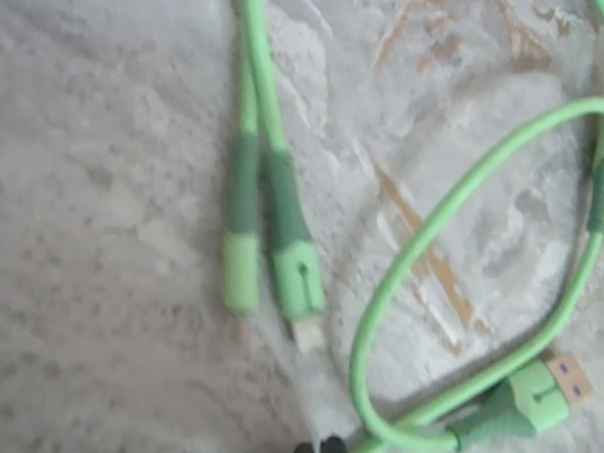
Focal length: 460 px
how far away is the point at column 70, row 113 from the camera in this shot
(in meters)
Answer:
0.078
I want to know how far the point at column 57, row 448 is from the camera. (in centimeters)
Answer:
8.0
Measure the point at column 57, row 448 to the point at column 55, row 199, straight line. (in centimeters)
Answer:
3.8
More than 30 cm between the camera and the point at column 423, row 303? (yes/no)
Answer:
no
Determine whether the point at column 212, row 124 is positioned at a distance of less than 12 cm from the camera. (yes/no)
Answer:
yes
